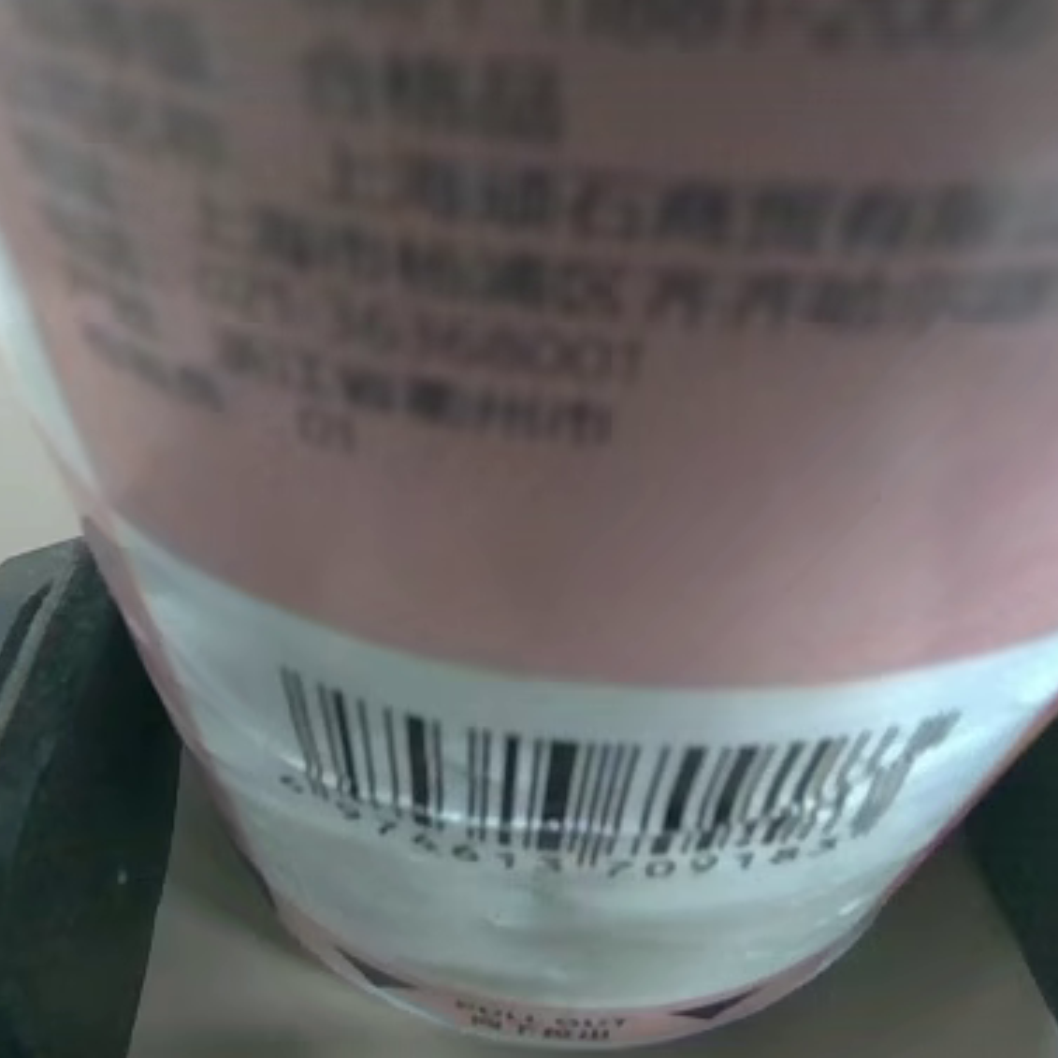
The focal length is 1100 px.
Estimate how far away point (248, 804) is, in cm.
6.4
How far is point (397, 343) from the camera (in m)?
0.041
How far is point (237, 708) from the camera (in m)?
0.057
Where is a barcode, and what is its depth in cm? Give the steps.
Pixel: (585, 801)
Endpoints: (293, 757), (895, 795)
Span in pixels = sqrt((895 - 293)**2 + (795 - 757)**2) = 603 px
Actual span ~ 3.1 cm
Depth = focal length * actual span / span in pixels = 1100 * 3.1 / 603 = 5.7 cm
